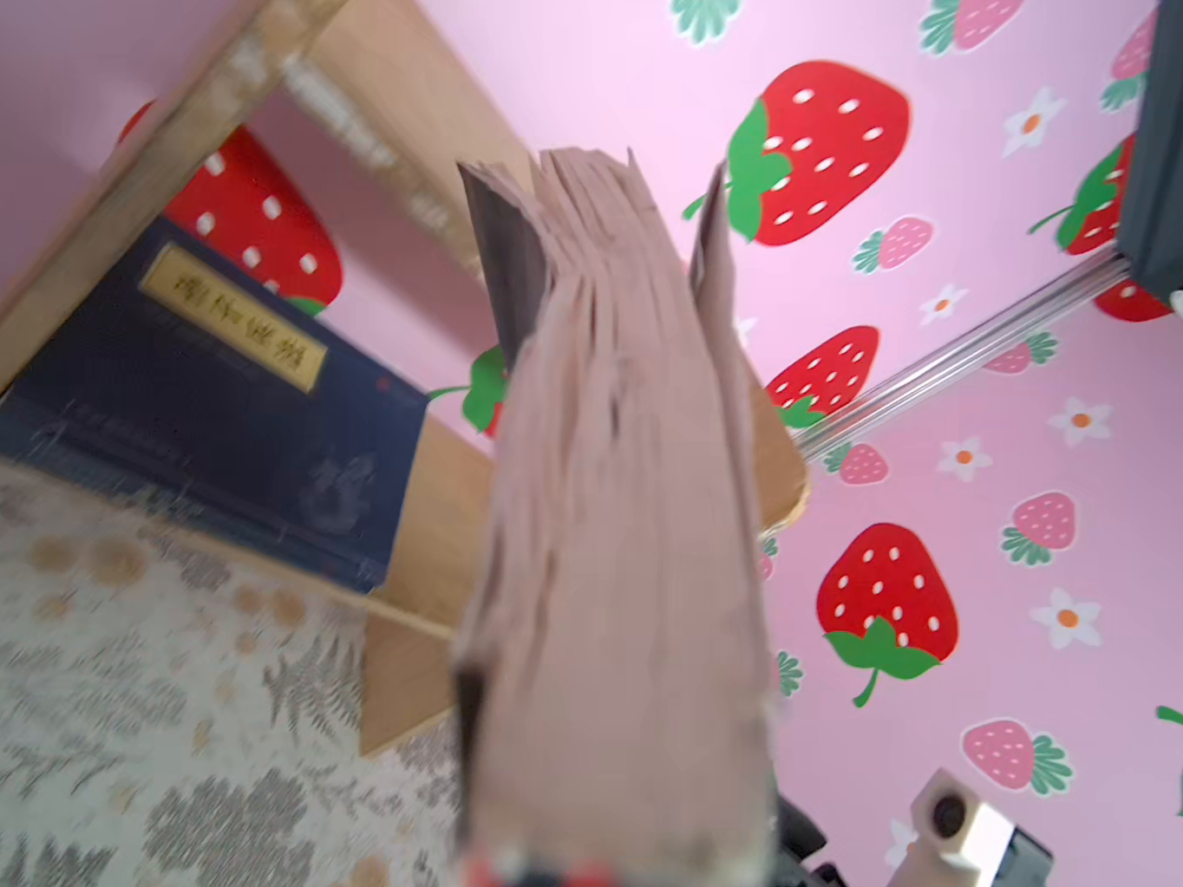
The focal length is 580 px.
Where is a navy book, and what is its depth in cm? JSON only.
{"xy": [189, 401], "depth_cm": 28.3}
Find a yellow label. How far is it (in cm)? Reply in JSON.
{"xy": [184, 282], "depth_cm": 29.9}
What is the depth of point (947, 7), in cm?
48.5
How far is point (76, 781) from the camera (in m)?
0.379
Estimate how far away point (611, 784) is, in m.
0.061
